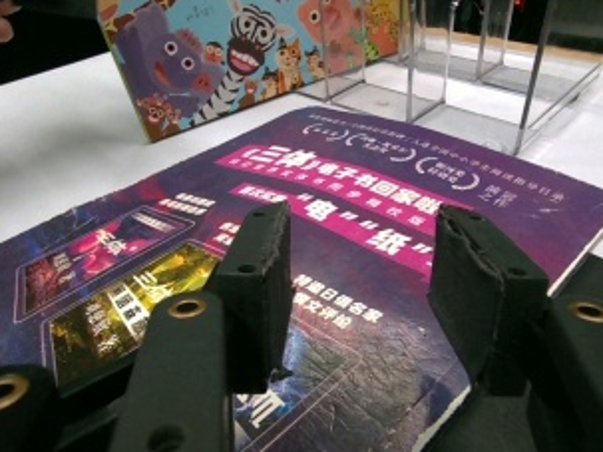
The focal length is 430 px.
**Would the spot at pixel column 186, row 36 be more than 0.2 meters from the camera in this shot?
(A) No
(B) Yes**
B

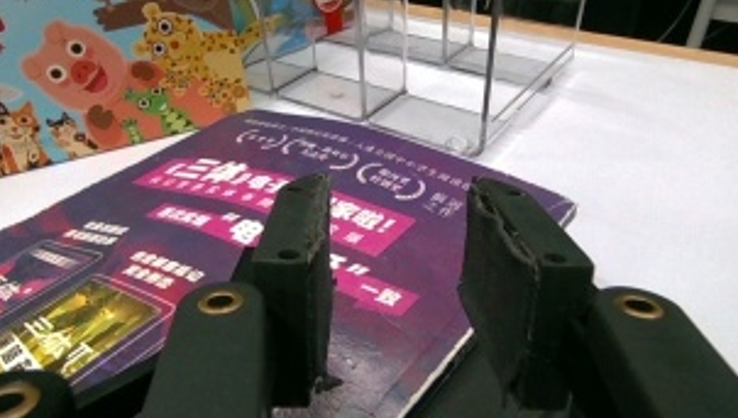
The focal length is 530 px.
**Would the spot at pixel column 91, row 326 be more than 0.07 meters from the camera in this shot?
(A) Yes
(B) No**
A

